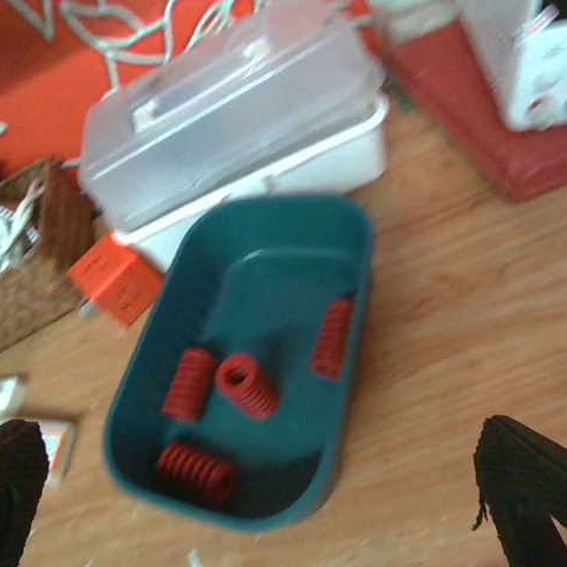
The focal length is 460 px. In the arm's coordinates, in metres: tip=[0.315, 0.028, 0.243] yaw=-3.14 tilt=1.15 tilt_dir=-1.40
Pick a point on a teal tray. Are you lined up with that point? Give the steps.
Teal tray: at (277, 282)
Where the gripper would land if lowered vertically: (402, 559)
Gap right in the image ≈ -0.072 m
Gap up in the image ≈ 0.215 m
Image right, in the arm's axes = (cos(yaw), sin(yaw)) = (cos(-3.14), sin(-3.14)) = (-1.000, -0.002)
Image up, in the arm's axes = (-sin(yaw), cos(yaw)) = (0.002, -1.000)
Move = gap right · image right + gap up · image up = -0.072 · (-1.000, -0.002) + 0.215 · (0.002, -1.000) = (0.072, -0.215) m
Goal = tip + move = (0.315, 0.028) + (0.072, -0.215) = (0.387, -0.187) m
Distance to move = √(0.072² + (-0.215)²) = 0.227 m
Lined up (within 0.02 m)? 0.227 ≥ 0.02, so no
